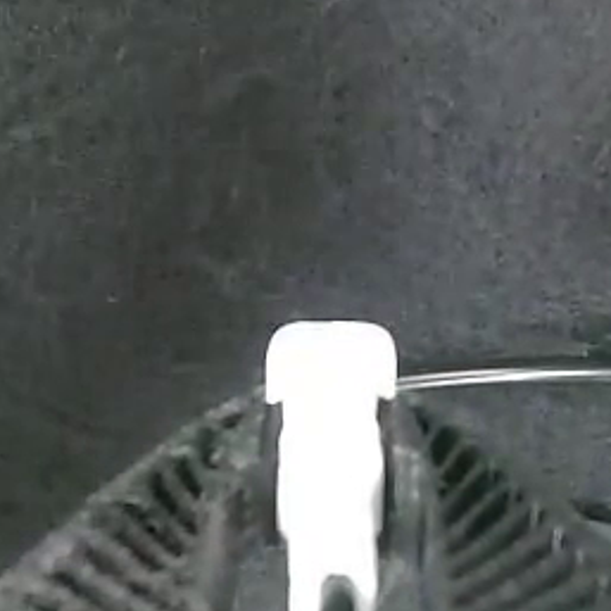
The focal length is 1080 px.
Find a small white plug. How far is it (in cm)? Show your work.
Position in the image: (334, 372)
Edge pixels: (331, 322), (331, 578)
Span in pixels = 578 - 322 = 256 px
Actual span ≈ 3.1 cm
Distance = focal length * actual span / span in pixels = 1080 * 3.1 / 256 = 13.1 cm
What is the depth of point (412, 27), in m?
0.18
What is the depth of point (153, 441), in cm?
20.3
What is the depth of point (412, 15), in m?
0.18
